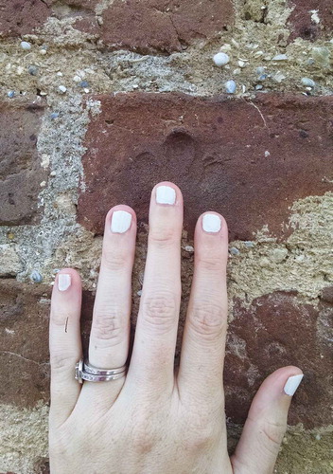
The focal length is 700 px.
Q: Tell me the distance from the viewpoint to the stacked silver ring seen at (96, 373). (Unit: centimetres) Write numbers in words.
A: Thirty centimetres.
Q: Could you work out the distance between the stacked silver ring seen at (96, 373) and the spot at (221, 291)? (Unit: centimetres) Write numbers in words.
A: Six centimetres.
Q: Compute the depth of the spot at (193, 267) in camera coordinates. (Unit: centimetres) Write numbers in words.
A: Thirty centimetres.
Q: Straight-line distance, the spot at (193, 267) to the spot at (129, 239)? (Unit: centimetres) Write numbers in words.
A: Three centimetres.
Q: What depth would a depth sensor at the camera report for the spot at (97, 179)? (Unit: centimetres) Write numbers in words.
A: Thirty centimetres.
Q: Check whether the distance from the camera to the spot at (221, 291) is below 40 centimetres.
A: Yep.
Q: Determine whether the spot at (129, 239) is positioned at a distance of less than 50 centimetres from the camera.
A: Yep.
